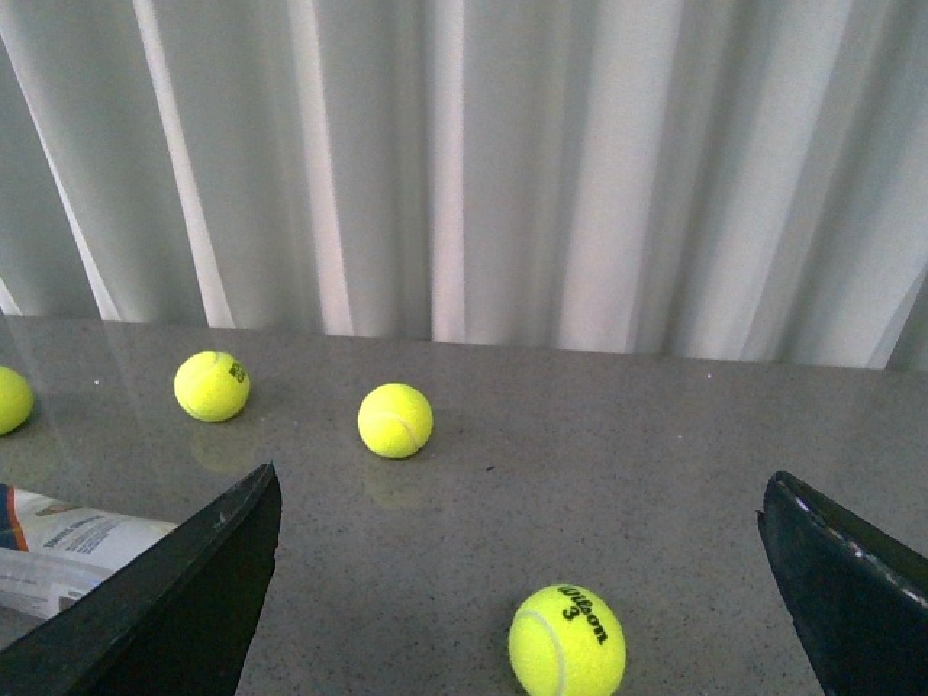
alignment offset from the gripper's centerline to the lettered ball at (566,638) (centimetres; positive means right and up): (5, -22)
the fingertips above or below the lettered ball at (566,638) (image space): above
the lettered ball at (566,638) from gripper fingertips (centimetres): 25
